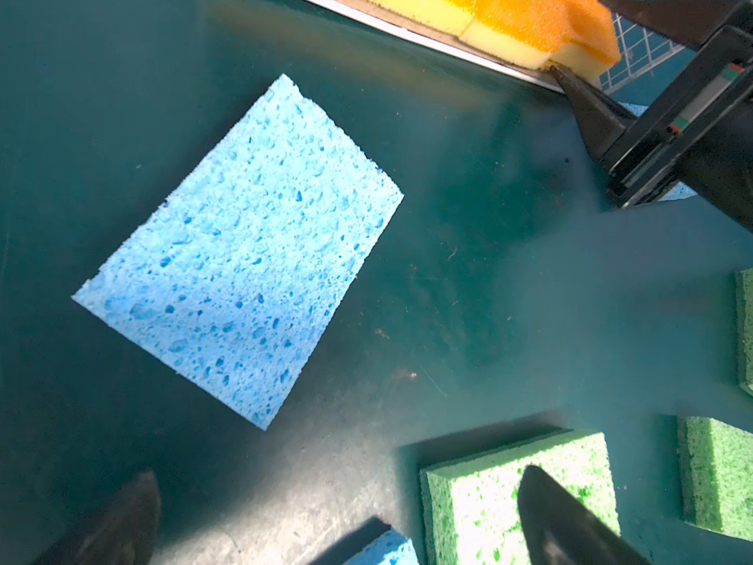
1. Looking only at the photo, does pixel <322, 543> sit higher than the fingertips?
No.
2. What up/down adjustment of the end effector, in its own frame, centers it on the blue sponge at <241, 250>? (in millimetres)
Move the gripper 36 mm up.
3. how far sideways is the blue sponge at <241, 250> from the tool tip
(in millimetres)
I'd say 35 mm to the left.
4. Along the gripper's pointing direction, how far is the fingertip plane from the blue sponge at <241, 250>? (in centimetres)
Approximately 6.6 cm.
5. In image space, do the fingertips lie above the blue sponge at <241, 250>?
No.
